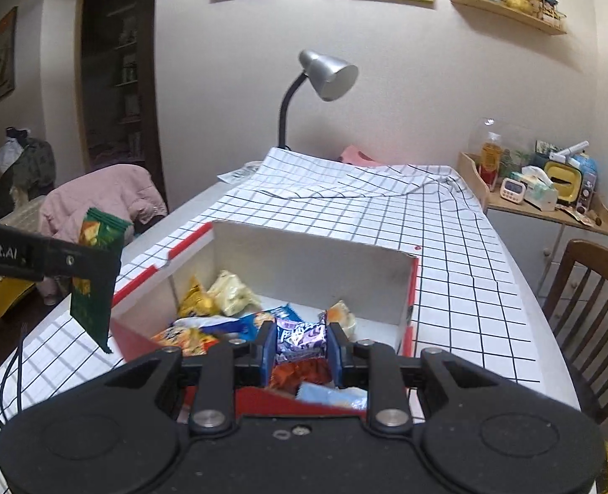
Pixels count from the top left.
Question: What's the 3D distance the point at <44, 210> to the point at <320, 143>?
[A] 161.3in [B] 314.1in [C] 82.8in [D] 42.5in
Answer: D

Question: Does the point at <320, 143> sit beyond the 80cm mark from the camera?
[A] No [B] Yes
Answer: B

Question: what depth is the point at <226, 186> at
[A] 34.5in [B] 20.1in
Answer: A

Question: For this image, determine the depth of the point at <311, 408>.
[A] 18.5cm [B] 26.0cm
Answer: A

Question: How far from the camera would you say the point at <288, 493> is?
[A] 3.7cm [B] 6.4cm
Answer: A

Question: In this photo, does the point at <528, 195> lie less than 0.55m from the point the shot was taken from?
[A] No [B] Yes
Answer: A

